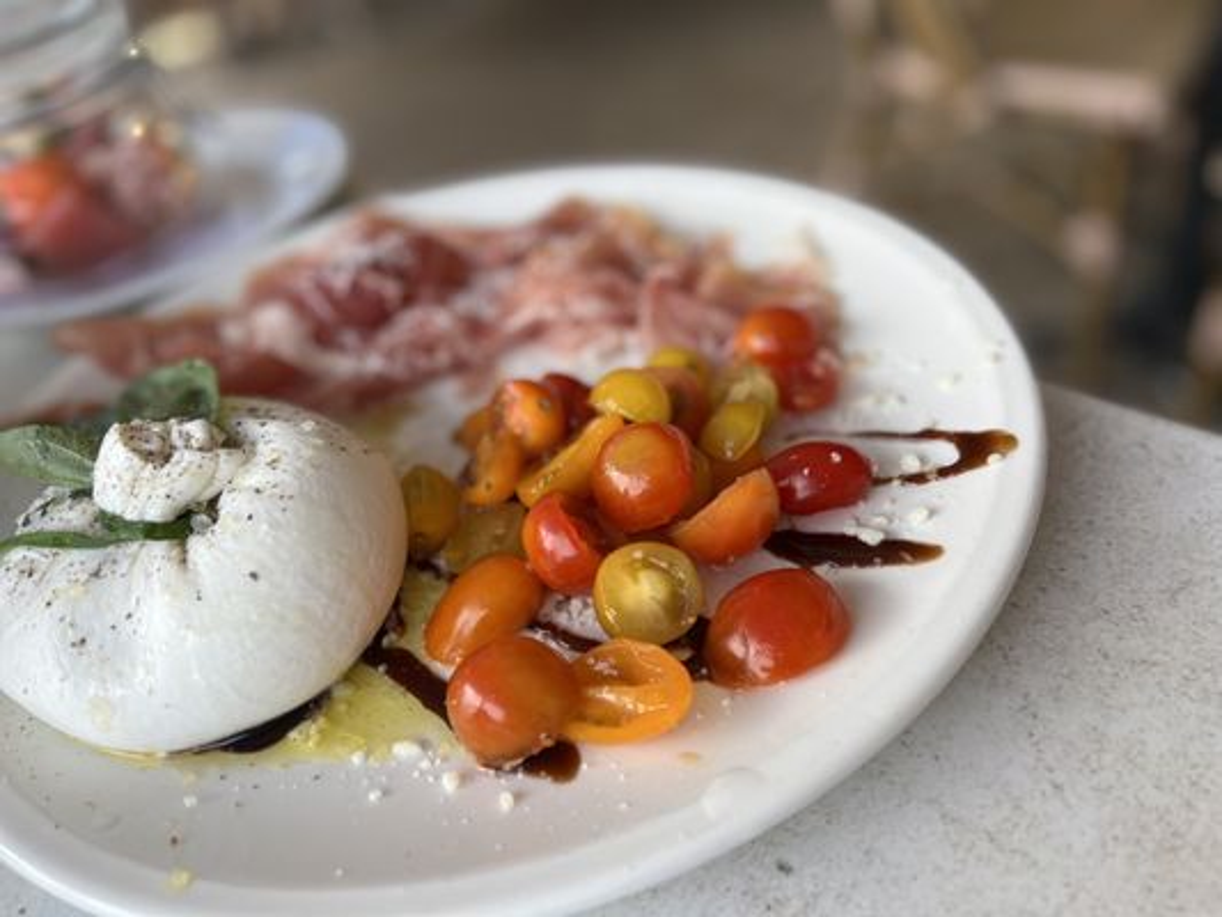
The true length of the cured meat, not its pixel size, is nineteen centimetres.
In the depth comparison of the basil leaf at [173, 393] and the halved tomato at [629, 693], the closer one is the halved tomato.
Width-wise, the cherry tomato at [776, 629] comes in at three centimetres.
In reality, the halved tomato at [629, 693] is two centimetres wide.
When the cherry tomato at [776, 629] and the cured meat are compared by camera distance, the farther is the cured meat.
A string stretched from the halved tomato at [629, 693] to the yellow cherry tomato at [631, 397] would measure seven centimetres.
